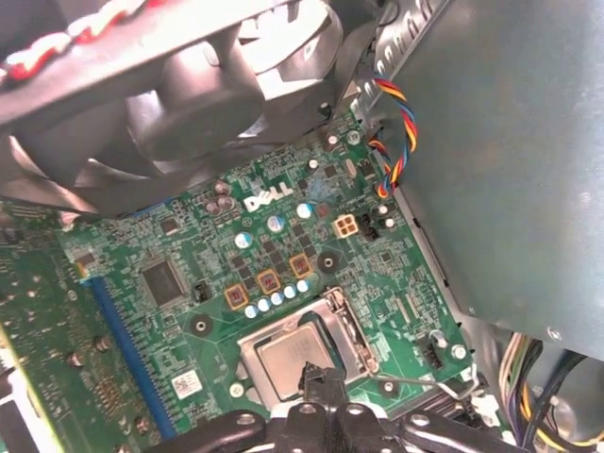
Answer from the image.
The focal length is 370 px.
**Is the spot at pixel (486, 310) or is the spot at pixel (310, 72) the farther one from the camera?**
The spot at pixel (486, 310)

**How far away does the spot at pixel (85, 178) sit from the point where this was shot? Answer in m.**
About 0.12m

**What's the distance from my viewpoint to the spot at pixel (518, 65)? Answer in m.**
About 0.10m

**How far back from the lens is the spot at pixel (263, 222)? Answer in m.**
About 0.20m

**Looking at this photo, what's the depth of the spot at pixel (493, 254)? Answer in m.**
About 0.16m

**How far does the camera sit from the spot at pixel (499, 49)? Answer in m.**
About 0.11m

